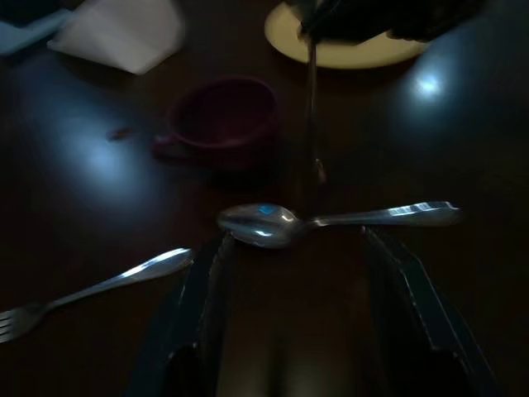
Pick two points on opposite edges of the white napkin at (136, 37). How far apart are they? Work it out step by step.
True span ≈ 17.3 cm
Endpoints: (54, 37), (183, 37)
Span in the image = 183 - 54 = 129 px
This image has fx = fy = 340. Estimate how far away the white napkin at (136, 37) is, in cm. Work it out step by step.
Distance = focal length × true span / span in the image = 340 × 17.3 / 129 = 45.6 cm
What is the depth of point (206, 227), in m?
0.27
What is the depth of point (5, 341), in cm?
23.0
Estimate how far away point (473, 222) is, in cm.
24.6
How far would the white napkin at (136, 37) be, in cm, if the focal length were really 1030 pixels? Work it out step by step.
Distance = focal length × true span / span in the image = 1030 × 17.3 / 129 = 138.1 cm
